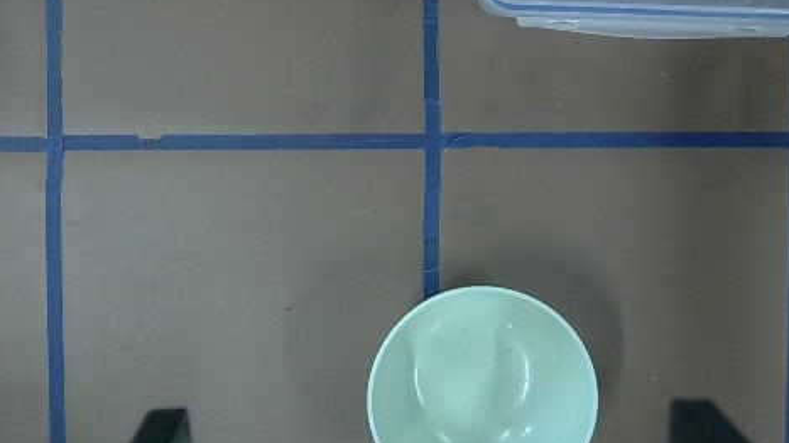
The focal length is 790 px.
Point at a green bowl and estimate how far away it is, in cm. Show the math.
Location: (482, 388)
Edges: (367, 399), (597, 399)
Apparent span = 597 − 367 = 230 px
Real span ≈ 13.4 cm
Distance = focal length × real span / apparent span = 790 × 13.4 / 230 = 46.0 cm
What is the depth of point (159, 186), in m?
0.506
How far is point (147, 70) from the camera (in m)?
0.504
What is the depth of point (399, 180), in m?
0.506
